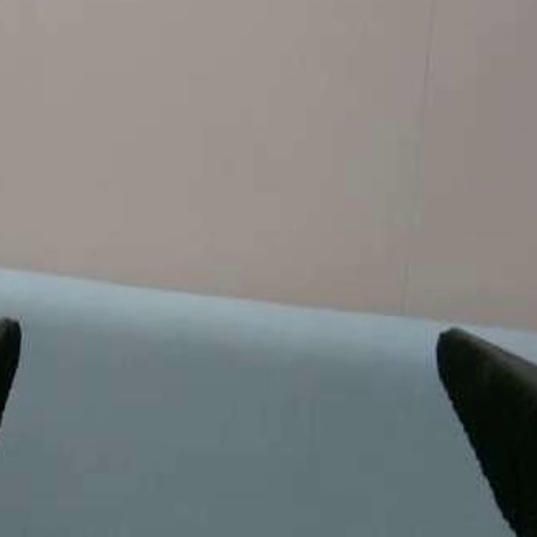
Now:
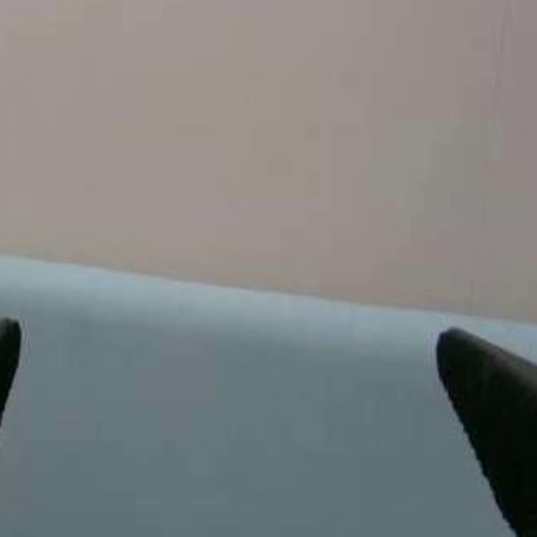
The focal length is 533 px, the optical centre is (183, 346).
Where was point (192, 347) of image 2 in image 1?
[130, 353]
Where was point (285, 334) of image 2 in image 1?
[221, 339]
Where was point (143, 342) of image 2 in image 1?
[81, 349]
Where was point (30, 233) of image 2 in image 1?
out of view
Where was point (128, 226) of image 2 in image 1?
[70, 231]
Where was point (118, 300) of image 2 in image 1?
[56, 306]
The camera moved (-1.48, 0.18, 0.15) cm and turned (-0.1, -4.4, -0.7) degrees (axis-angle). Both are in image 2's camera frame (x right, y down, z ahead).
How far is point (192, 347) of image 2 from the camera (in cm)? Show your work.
In image 1: (130, 353)
Lens distortion: small
Without the rotation = (130, 353) rotated by (0.1, 4.4, 0.7) degrees = (171, 352)
Disparity in x = 171 - 192 = -21 px
Pixels from centre = 171 - 183 = -12 px
Depth = (focal length * move right - pixels from centre * move ahead) / disparity = (533 * (-1.48) - (-12) * 0.15) / (-21) = (-788.84 - (-1.8)) / (-21) = -787.04 / (-21) = 37.5 cm
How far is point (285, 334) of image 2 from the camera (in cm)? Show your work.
In image 1: (221, 339)
Lens distortion: small
Without the rotation = (221, 339) rotated by (0.1, 4.4, 0.7) degrees = (263, 339)
Disparity in x = 263 - 285 = -22 px
Pixels from centre = 263 - 183 = 80 px
Depth = (focal length * move right - pixels from centre * move ahead) / disparity = (533 * (-1.48) - 80 * 0.15) / (-22) = (-788.84 - 12) / (-22) = -800.84 / (-22) = 36.4 cm
